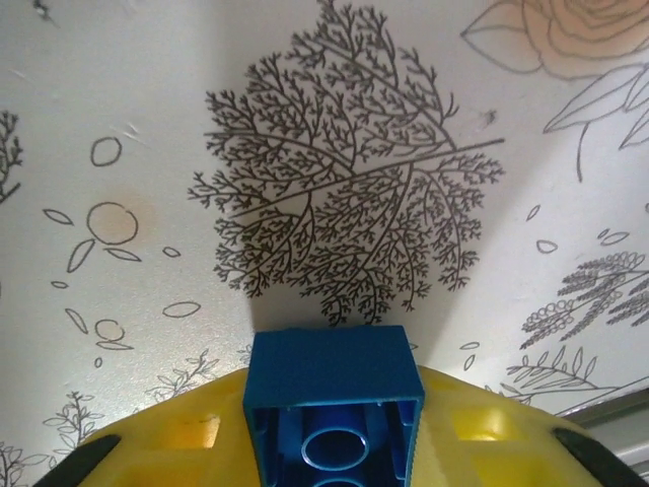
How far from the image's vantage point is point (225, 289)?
83 millimetres

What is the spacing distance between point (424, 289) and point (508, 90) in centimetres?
4.3

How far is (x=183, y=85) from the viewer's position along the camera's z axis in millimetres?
65

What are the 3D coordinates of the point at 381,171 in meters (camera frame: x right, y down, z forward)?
(0.010, -0.014, 0.075)

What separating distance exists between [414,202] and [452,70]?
0.081 ft

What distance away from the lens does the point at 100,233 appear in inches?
2.95

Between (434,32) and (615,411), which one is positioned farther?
(615,411)

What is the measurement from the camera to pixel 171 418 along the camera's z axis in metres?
0.071

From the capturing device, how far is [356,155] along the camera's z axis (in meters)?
0.073

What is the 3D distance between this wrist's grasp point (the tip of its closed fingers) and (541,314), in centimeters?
5.3

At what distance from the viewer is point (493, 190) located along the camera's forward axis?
79 mm

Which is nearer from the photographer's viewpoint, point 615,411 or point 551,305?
point 551,305

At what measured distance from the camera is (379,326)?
0.292 feet

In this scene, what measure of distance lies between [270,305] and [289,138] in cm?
3.6

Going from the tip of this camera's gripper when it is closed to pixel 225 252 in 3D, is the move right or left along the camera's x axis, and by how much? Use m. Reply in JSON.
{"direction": "left", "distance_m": 0.022}

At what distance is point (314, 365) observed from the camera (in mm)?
78

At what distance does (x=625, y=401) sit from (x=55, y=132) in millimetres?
158

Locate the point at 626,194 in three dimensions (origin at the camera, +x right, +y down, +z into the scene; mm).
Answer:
(63, -11, 83)

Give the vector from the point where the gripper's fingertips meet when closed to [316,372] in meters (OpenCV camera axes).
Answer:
(-0.004, -0.009, -0.017)

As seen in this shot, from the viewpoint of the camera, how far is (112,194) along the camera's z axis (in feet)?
0.236

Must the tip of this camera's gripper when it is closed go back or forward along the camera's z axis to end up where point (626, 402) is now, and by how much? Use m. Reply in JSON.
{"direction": "forward", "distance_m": 0.023}

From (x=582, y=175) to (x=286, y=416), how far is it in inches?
3.08

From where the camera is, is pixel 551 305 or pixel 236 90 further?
pixel 551 305

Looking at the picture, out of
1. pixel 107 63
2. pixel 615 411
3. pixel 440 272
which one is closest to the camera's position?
pixel 107 63

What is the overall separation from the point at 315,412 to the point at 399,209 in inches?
1.73

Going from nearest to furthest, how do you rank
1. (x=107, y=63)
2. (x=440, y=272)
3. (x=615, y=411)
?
(x=107, y=63), (x=440, y=272), (x=615, y=411)

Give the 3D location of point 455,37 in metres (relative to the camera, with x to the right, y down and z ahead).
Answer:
(0.022, -0.035, 0.066)
